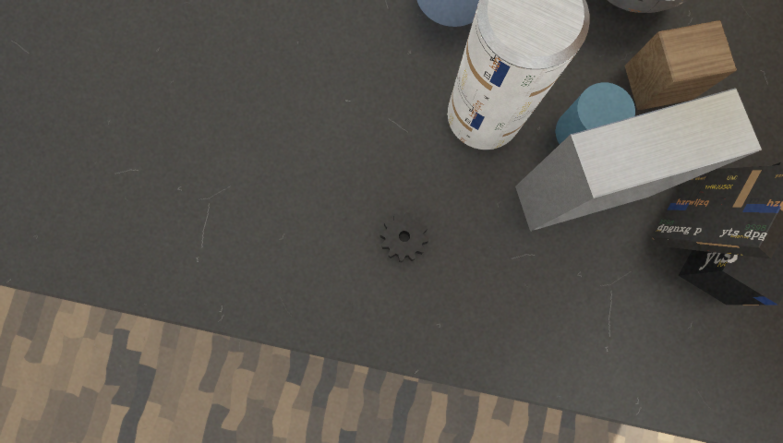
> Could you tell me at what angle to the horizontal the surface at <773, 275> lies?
0°.
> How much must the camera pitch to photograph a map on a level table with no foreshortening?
9°.
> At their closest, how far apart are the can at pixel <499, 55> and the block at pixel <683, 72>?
8.3 cm.
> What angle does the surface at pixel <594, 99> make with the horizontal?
0°.
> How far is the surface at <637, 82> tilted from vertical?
0°.
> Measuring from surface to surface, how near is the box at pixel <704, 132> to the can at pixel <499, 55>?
2.9 cm.
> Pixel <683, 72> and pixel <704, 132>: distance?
9.4 cm.
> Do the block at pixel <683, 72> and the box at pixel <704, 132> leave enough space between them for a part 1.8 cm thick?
Yes.
